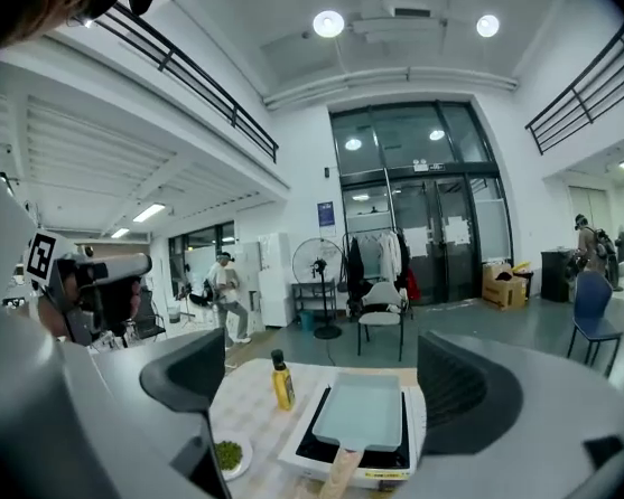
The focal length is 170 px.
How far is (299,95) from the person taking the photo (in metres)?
3.05

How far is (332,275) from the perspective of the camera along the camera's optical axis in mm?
3139

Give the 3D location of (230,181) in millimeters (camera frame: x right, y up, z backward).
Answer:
(-1478, 1222, -2774)

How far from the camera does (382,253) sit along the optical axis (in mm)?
2806

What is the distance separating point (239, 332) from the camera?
8.945 feet

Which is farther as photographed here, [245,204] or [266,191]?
[245,204]

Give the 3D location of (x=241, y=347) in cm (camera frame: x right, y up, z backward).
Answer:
(-114.3, -158.1, -240.5)

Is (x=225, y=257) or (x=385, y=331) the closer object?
(x=385, y=331)

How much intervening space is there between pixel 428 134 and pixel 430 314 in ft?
12.81

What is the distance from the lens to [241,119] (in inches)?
91.07

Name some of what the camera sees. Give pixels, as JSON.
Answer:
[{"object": "wooden handle", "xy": [336, 478]}, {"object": "pan", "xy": [362, 408]}]

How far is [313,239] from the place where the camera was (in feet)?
10.62

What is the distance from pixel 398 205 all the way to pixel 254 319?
3719 mm

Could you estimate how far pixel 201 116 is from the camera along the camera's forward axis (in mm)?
1292

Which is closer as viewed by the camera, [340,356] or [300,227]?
[340,356]

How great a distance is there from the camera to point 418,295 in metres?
2.56

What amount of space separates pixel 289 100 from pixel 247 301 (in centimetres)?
455.3

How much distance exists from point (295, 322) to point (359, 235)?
2.11m
